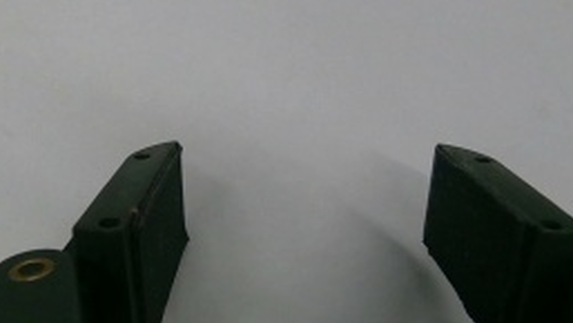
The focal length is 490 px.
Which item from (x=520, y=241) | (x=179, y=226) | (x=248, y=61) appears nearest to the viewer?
(x=520, y=241)

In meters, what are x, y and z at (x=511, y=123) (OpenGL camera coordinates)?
(0.061, 0.010, -0.134)

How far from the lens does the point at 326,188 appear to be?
0.377 ft

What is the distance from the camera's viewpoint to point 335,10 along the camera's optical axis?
148 millimetres

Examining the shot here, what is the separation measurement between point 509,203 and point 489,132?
0.215ft

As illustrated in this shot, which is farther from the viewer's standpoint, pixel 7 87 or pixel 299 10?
pixel 299 10

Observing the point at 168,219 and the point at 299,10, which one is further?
the point at 299,10

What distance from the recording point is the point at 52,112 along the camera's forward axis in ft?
0.38

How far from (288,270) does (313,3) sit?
0.279 feet

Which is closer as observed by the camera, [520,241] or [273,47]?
[520,241]

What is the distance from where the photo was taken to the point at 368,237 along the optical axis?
11.0cm

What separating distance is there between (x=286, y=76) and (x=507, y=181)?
0.07 metres

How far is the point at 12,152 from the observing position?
108 millimetres

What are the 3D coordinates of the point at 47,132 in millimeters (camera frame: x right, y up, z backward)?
(-56, 7, -112)

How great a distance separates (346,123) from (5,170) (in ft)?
0.27

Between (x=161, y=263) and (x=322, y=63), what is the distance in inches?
3.15

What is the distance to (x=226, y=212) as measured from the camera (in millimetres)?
108

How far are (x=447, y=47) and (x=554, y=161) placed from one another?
0.144ft

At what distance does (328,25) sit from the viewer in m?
0.14

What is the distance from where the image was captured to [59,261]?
0.203 ft

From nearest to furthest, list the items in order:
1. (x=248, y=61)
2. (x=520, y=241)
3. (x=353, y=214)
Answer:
(x=520, y=241) → (x=353, y=214) → (x=248, y=61)

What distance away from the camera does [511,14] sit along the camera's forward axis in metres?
0.16

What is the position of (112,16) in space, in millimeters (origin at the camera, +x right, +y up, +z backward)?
(-49, 41, -134)
